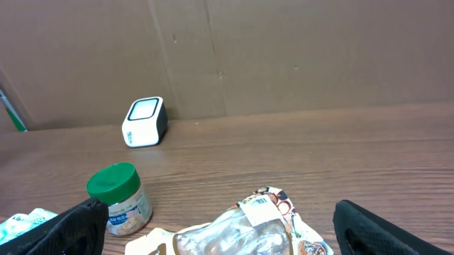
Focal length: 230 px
Advance the TCP 7 inches along its approach direction: would it remain short of the snack bag at [260, 227]?
Answer: No.
How far away is the jar from the hand's fingertips? Measure in inches.
Answer: 10.0
How far do I shift left or right to line up with the snack bag at [260, 227]? Measure in inches. Count right as positive.
Answer: +1.6
